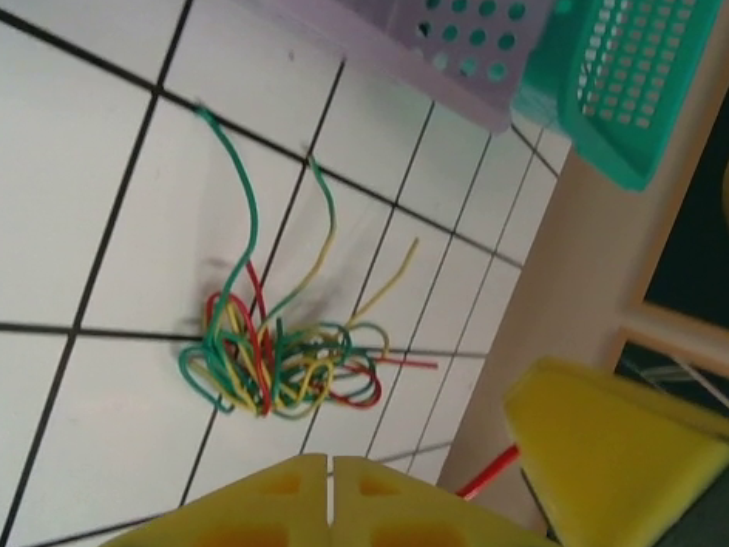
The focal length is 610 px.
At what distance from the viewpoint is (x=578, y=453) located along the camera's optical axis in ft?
0.417

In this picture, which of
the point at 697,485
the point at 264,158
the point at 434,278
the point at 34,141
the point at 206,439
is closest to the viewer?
the point at 697,485

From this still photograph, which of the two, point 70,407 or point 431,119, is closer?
point 70,407

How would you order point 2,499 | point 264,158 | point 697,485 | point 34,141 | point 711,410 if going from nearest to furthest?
point 697,485, point 34,141, point 2,499, point 264,158, point 711,410

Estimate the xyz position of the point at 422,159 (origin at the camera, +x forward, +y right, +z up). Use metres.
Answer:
(0.408, 0.038, 0.076)

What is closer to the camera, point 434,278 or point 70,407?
point 70,407

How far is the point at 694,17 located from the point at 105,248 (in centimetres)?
46.0

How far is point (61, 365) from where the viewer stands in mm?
235

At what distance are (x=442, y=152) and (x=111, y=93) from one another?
0.259 m

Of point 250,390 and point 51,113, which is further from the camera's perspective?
point 250,390

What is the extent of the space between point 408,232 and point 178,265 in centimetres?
19.7

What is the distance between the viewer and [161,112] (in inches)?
9.15

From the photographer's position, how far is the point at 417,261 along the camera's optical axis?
453mm

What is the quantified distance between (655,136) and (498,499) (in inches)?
16.48

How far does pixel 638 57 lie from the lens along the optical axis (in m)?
0.486

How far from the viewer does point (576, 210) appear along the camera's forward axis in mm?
690

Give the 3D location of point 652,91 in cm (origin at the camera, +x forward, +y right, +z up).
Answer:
(48.2, 22.2, 14.0)

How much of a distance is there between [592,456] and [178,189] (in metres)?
0.191

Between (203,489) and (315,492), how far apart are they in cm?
28.7

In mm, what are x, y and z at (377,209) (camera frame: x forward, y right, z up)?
(384, 8, 40)

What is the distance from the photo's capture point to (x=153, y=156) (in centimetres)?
23.7

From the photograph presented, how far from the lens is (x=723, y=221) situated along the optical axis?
0.624m

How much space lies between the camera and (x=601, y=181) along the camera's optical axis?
68.1 cm
